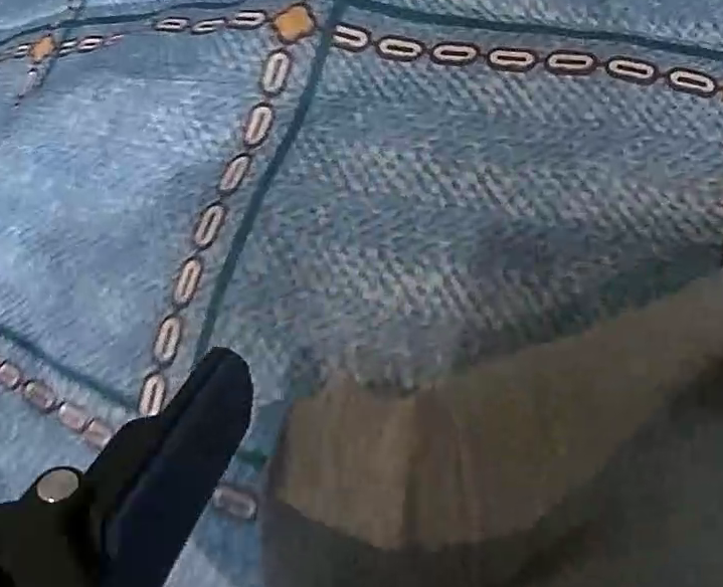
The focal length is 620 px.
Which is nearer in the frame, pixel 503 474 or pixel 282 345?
pixel 503 474

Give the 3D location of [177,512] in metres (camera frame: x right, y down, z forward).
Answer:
(-0.030, 0.035, 0.092)

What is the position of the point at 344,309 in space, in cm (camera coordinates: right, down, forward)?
(-0.4, 0.4, 14.6)

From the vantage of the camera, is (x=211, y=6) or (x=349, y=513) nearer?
(x=349, y=513)

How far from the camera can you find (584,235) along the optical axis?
0.438 ft

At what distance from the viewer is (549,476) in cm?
11.3

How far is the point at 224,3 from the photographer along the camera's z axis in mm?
188

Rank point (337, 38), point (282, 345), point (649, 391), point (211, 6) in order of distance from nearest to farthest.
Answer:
point (649, 391) → point (282, 345) → point (337, 38) → point (211, 6)

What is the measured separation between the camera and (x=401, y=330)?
0.462ft

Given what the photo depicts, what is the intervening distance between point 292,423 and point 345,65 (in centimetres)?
9.7

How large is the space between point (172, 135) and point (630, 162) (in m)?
0.129

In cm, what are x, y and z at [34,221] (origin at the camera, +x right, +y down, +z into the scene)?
(-11.0, -1.8, 18.5)

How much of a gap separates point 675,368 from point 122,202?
153mm

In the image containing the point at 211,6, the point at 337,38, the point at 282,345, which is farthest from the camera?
the point at 211,6

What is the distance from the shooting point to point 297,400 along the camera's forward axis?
0.136 meters

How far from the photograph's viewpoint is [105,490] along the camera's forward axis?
81mm

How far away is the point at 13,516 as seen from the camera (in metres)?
0.073

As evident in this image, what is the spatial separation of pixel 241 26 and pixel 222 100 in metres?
0.028

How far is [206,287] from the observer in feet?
0.522

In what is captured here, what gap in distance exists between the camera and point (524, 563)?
4.40 inches

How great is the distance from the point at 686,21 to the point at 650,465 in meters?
0.118

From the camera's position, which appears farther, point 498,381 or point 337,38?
point 337,38

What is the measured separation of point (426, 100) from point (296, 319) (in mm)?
65
